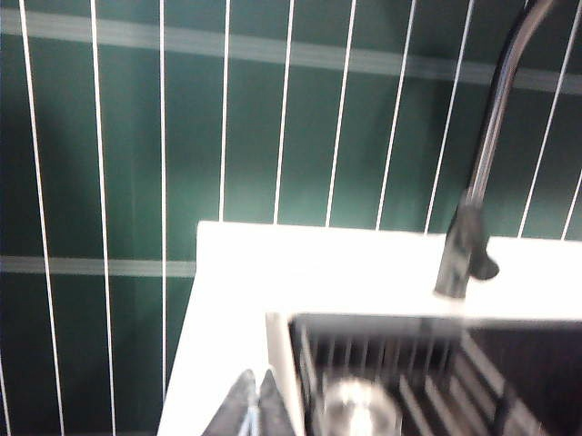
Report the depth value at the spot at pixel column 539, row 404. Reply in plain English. 22.3 inches.
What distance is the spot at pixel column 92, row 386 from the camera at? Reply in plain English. The camera is 25.6 inches from the spot at pixel column 92, row 386.
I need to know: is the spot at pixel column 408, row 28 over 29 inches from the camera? no
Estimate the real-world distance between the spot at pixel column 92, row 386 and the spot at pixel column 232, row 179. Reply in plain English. approx 15.7 inches
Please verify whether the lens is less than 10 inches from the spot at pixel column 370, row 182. no
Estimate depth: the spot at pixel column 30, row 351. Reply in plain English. 24.5 inches, roughly.
